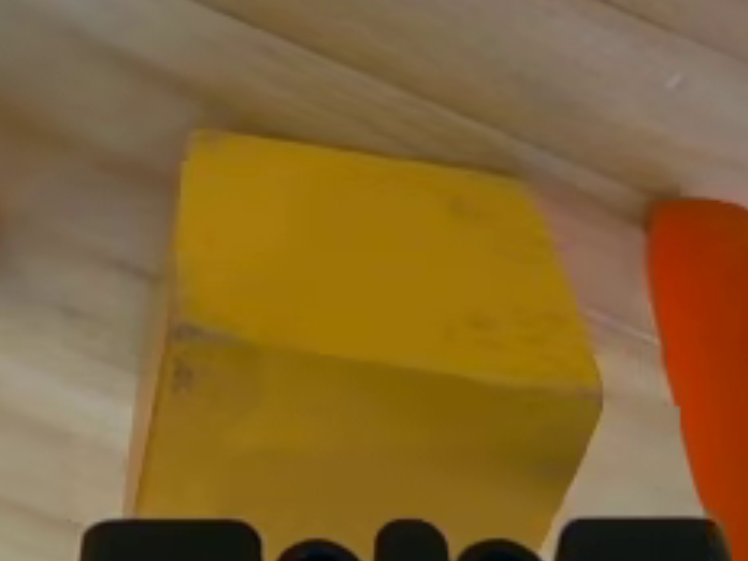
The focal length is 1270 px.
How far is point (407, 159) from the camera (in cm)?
14.4
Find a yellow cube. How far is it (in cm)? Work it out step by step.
Location: (372, 340)
Edges: (156, 331), (599, 400)
Apparent size = √((599 − 156)² + (400 − 331)²) = 448 px
Actual size ≈ 4.0 cm
Depth = focal length × actual size / apparent size = 1270 × 4.0 / 448 = 11.3 cm
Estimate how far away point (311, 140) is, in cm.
14.3
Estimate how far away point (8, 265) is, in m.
0.151
